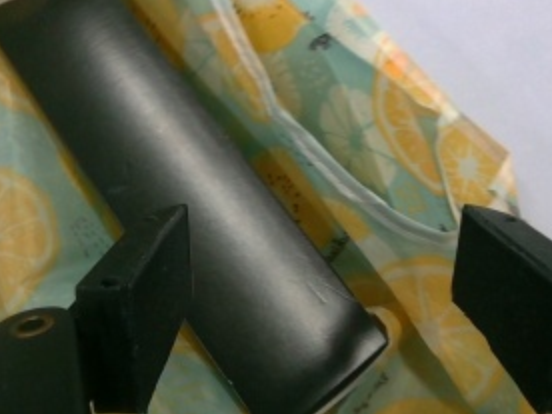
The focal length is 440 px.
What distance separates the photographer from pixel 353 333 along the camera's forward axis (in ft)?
0.454

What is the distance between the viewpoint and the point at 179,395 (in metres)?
0.137

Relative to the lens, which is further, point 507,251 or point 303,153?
point 303,153

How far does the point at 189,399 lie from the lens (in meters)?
0.136

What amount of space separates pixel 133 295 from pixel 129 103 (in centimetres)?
11.0

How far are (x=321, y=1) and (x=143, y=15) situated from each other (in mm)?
92

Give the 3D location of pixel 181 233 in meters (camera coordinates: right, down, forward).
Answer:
(-0.020, 0.005, 0.091)

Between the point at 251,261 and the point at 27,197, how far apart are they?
0.267 feet

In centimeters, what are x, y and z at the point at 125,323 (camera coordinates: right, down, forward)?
(-2.3, 1.7, 6.6)

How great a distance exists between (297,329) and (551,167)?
0.176 meters

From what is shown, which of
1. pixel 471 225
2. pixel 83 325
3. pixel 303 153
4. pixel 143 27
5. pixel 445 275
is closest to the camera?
pixel 83 325

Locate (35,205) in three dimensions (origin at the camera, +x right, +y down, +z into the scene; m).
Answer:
(-0.083, -0.001, 0.152)

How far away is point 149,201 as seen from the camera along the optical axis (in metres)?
0.148

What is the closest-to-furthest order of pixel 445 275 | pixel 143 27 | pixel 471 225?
pixel 471 225, pixel 445 275, pixel 143 27

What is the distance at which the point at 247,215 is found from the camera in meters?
0.148

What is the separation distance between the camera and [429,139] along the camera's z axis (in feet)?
0.472

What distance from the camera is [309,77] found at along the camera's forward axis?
0.146m

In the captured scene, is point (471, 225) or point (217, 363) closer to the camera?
point (471, 225)

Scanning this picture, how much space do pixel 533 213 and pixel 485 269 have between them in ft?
0.527

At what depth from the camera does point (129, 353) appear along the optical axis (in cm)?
6.7

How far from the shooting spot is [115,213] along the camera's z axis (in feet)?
0.485

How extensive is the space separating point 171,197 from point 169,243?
6.7cm

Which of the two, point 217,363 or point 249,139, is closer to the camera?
point 217,363
